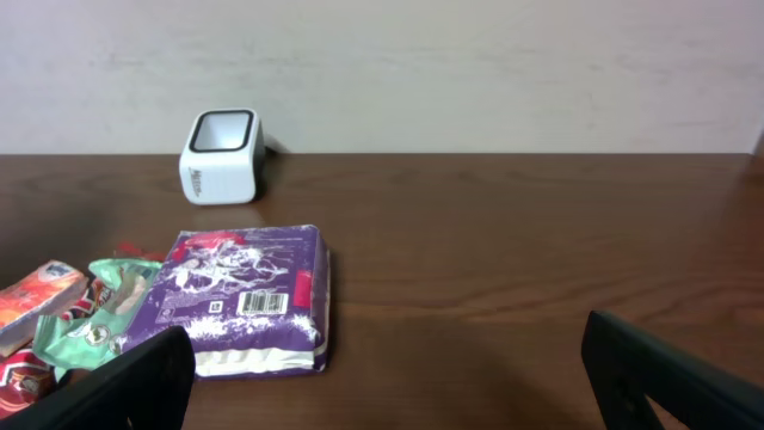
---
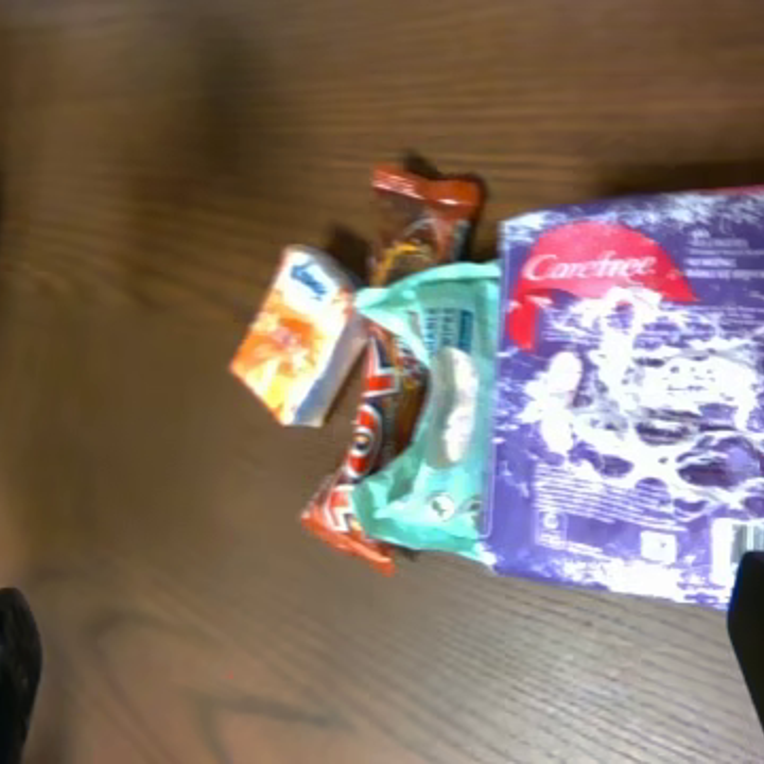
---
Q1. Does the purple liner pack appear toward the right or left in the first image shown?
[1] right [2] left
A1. [2]

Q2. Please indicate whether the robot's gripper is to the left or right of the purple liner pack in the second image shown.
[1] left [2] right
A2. [1]

